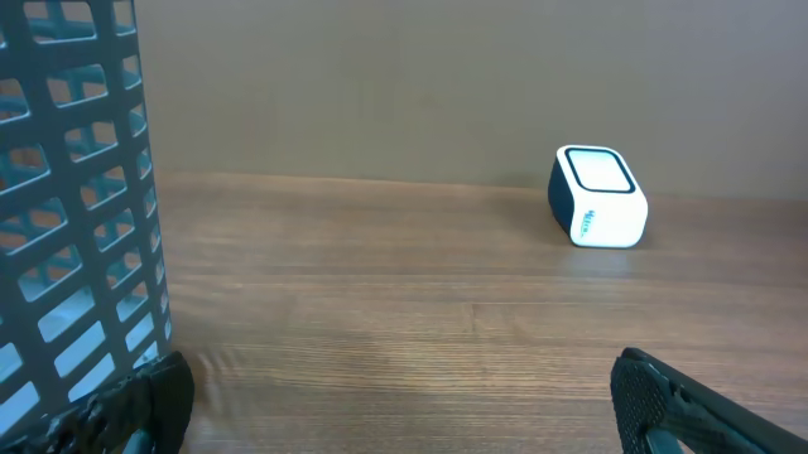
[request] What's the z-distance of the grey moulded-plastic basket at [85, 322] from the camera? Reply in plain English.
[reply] Estimated at 191 millimetres.
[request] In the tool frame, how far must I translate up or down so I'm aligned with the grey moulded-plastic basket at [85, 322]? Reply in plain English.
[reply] It's 52 millimetres down in the gripper's frame.
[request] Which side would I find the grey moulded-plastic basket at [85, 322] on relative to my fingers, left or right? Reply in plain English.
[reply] Going by the photo, left.
